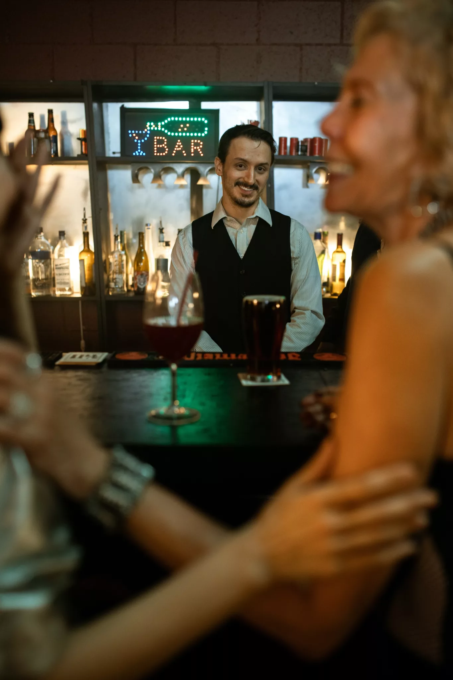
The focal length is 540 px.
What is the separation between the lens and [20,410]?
49cm

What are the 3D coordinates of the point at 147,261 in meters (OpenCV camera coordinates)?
(-0.51, -0.51, 3.46)

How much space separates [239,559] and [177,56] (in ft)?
11.3

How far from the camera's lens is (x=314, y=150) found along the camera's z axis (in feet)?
10.4

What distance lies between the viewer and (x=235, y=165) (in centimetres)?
264

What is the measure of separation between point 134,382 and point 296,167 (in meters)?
2.65

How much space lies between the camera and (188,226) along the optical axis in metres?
2.80

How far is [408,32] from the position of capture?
0.67 m

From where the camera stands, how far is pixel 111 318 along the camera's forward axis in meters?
3.48

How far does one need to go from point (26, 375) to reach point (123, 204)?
10.3 feet

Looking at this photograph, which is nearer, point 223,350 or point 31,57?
point 223,350

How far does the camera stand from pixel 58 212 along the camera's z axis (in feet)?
11.5

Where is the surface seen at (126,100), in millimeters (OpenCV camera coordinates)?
(-619, -1487, 3330)

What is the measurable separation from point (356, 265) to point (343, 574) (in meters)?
2.15

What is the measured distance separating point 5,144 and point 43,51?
627 millimetres

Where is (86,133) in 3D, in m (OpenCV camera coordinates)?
(-0.80, -1.19, 3.08)

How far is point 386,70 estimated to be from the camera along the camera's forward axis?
684mm

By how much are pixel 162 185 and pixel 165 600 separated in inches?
126

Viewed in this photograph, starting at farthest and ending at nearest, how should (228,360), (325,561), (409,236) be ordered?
(228,360) → (409,236) → (325,561)

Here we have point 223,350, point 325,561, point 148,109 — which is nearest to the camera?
point 325,561

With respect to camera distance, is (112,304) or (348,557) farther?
(112,304)

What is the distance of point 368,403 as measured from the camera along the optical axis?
1.87 feet

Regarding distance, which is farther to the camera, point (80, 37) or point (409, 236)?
point (80, 37)
